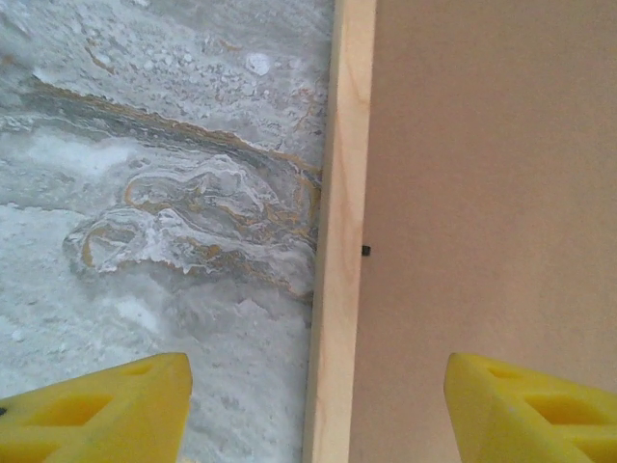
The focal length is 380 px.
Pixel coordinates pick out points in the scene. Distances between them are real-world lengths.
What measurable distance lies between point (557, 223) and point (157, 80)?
21.0 centimetres

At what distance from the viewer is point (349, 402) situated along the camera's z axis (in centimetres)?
15.0

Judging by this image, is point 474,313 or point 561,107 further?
point 561,107

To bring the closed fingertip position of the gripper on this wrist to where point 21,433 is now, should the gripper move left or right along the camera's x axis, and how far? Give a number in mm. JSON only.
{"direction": "left", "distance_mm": 46}

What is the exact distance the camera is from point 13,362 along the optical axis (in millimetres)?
132

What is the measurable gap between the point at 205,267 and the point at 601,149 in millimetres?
227

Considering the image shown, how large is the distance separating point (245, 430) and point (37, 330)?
87mm

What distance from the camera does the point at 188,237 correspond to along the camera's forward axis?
152mm

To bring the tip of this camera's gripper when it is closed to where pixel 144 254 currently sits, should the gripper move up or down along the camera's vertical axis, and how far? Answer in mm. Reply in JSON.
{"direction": "up", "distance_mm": 26}

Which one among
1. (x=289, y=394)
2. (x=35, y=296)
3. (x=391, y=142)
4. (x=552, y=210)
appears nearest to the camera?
(x=35, y=296)

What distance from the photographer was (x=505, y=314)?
18.9cm

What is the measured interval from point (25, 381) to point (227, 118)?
124 millimetres

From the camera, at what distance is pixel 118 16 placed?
151mm

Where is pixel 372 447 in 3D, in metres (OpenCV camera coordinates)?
(0.026, 0.095, 0.165)

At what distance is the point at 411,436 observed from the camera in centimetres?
17.0

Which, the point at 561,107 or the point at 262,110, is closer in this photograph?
the point at 262,110

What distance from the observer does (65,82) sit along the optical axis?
0.144 m

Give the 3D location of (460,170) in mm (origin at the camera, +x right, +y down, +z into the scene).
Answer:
(74, -31, 189)

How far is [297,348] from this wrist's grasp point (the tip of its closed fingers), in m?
0.069

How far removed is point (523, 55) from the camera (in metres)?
0.206

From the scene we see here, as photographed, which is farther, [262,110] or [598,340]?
[598,340]

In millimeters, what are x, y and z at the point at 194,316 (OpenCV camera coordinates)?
(-47, 34, 150)

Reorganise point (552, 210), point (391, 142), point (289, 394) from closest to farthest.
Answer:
1. point (289, 394)
2. point (391, 142)
3. point (552, 210)

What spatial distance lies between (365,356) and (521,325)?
3.39 inches

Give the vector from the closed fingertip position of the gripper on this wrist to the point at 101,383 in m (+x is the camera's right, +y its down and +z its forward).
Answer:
(-0.042, -0.006, -0.020)

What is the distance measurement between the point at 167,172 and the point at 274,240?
5.1cm

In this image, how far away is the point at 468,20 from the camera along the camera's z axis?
198mm
